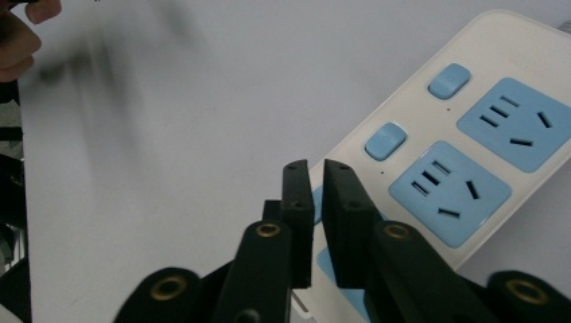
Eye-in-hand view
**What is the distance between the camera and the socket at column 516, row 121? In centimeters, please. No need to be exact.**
That's 12 cm.

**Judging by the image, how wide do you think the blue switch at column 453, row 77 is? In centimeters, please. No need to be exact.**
Looks like 1 cm.

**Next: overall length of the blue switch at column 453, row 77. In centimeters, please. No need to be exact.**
Best guess, 2 cm.

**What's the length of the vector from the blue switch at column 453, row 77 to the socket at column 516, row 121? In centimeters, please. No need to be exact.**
About 3 cm, straight-line.

